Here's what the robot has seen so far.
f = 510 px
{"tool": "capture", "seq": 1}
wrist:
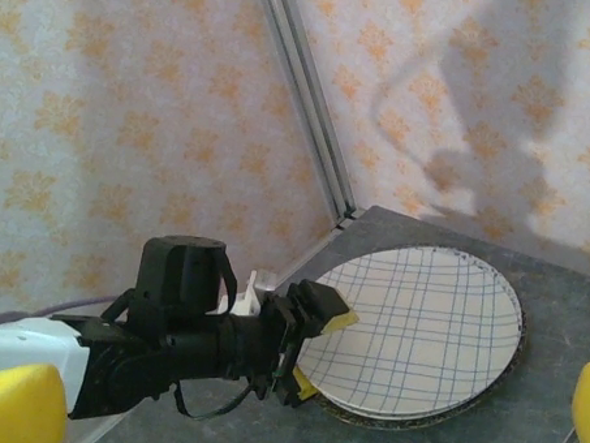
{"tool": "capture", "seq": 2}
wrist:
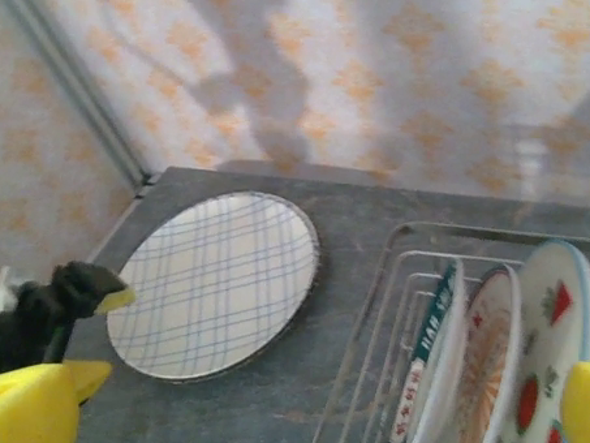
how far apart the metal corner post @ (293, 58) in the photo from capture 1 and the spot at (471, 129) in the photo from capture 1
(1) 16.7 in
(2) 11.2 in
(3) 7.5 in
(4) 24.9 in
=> (2) 11.2 in
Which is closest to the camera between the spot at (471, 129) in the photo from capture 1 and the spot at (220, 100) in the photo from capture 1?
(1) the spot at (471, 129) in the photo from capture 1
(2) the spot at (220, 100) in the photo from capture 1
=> (1) the spot at (471, 129) in the photo from capture 1
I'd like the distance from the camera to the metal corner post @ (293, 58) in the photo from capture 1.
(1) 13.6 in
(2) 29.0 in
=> (2) 29.0 in
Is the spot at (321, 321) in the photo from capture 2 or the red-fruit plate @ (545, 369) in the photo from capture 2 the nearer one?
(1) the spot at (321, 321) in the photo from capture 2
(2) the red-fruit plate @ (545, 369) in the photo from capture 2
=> (2) the red-fruit plate @ (545, 369) in the photo from capture 2
